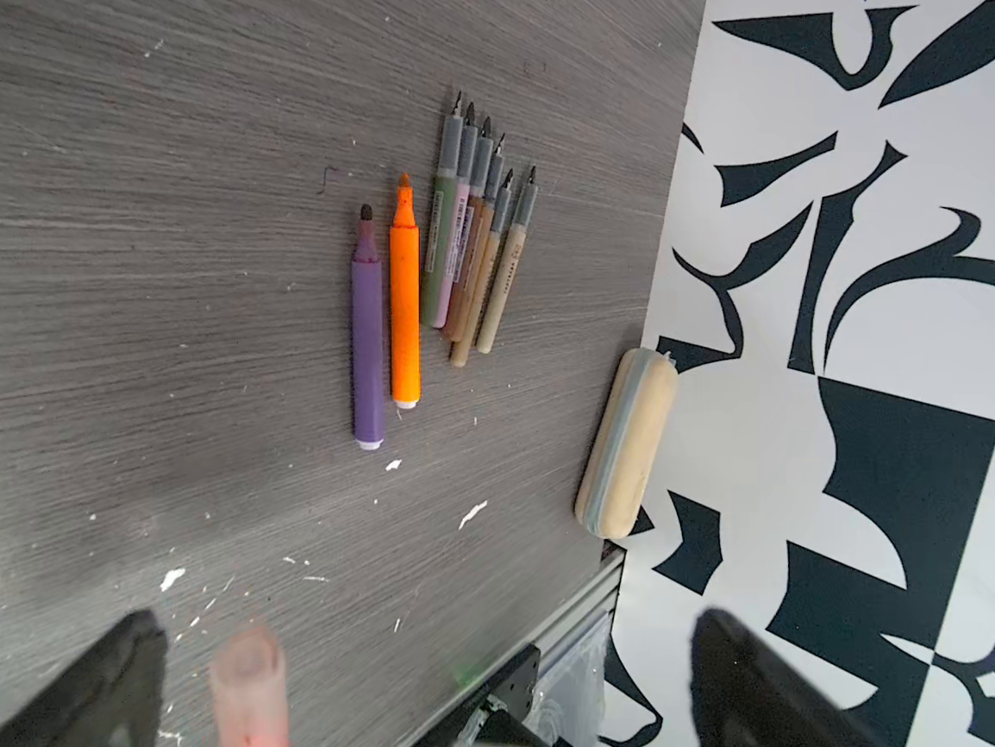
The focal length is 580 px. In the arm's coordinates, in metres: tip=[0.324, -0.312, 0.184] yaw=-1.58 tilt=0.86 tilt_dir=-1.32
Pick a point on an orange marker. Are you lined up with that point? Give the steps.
Orange marker: at (403, 234)
Where the gripper would land, going straight down: (47, 381)
Offset right in the picture ≈ 0.167 m
Offset up in the picture ≈ 0.033 m
Picture right, in the arm's axes = (cos(yaw), sin(yaw)) = (cos(-1.58), sin(-1.58)) = (-0.009, -1.000)
Picture up, in the arm's axes = (-sin(yaw), cos(yaw)) = (1.000, -0.009)
Move = offset right * picture right + offset up * picture up = 0.167 * (-0.009, -1.000) + 0.033 * (1.000, -0.009) = (0.031, -0.167) m
Goal = tip + move = (0.324, -0.312) + (0.031, -0.167) = (0.355, -0.479) m
Length of the move = sqrt(0.031^2 + (-0.167)^2) = 0.170 m
Lined up (within 0.02 m)? 0.170 >= 0.02, so no
